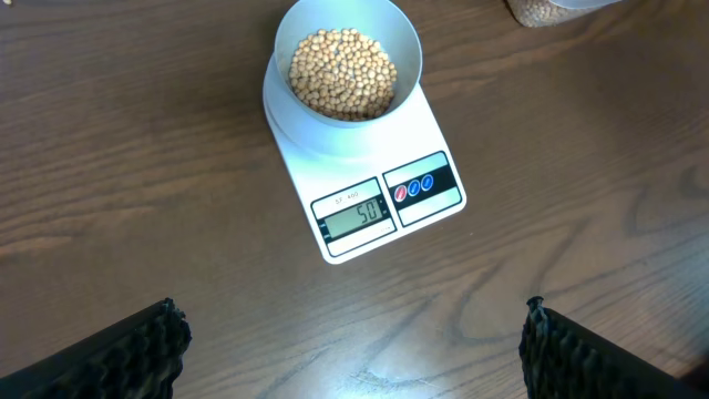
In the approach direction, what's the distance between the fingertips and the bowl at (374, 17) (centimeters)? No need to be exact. 28 centimeters
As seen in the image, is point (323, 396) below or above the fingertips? below
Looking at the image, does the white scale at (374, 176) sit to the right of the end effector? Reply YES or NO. YES
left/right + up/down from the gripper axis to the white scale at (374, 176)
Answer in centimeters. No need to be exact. 2 centimeters to the right and 6 centimeters down
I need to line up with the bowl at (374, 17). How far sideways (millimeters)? 14 millimeters to the right
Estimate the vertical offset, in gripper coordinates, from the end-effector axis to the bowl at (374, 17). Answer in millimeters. 77 millimeters up
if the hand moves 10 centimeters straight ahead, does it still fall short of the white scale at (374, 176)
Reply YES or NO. YES
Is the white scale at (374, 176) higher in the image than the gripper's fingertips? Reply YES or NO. YES
